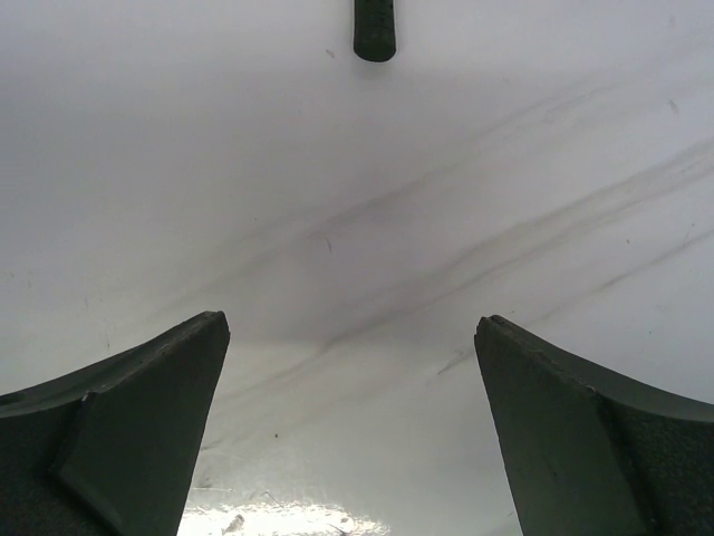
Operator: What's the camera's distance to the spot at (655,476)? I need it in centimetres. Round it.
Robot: 6 centimetres.
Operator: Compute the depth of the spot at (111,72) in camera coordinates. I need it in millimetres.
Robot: About 203 millimetres from the camera.
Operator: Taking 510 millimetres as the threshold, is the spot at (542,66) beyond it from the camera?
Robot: No
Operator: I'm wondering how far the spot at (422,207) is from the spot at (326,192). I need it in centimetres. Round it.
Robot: Around 5 centimetres, point to point.
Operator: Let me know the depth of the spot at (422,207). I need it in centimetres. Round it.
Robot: 21 centimetres or so.
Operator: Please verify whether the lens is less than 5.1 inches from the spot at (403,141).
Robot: No
